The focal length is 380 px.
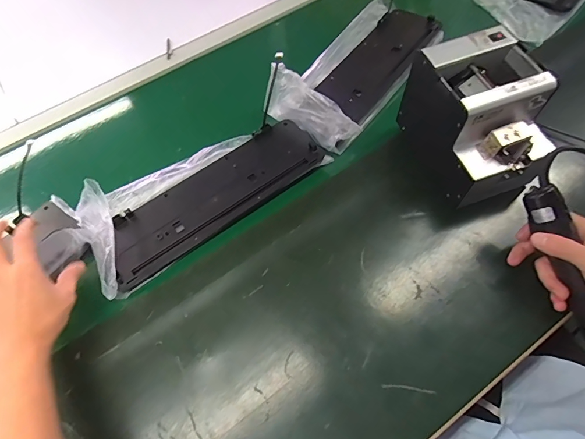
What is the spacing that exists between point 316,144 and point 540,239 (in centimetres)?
32.7

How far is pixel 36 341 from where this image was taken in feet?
1.300

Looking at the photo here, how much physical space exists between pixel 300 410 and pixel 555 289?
337mm

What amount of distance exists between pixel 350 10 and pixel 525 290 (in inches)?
36.39

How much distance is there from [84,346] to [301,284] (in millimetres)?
288

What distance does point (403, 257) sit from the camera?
0.520 metres

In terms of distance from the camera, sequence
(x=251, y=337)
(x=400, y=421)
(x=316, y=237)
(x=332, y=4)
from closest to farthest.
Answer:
(x=400, y=421), (x=251, y=337), (x=316, y=237), (x=332, y=4)

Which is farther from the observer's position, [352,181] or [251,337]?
[352,181]

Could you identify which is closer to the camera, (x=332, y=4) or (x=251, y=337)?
(x=251, y=337)

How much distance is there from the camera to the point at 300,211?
54.9cm

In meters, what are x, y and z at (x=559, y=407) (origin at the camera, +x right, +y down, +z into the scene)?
(0.359, 0.253, 0.516)

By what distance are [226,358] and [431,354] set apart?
0.249 metres

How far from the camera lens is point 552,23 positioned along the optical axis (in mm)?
745

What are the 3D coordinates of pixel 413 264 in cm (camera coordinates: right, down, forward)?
(16.3, 6.1, 51.3)

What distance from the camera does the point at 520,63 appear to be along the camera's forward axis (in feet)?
1.626

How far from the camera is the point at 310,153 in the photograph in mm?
583

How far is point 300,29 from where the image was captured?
1.179 meters

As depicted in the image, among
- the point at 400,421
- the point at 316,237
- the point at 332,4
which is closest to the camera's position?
the point at 400,421

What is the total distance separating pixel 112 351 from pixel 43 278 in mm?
122

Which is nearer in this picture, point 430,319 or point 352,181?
point 430,319

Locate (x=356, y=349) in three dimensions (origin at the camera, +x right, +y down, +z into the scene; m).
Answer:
(0.078, 0.159, 0.462)

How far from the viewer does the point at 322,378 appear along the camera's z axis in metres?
0.449

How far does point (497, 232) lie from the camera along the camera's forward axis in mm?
561
